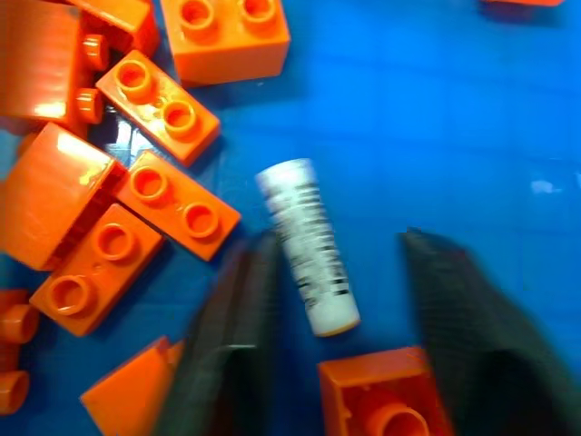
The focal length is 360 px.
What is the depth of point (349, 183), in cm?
11.6
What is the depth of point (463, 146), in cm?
12.7
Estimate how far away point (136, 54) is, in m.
0.098
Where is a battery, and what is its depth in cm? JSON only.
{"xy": [289, 186], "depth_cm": 10.2}
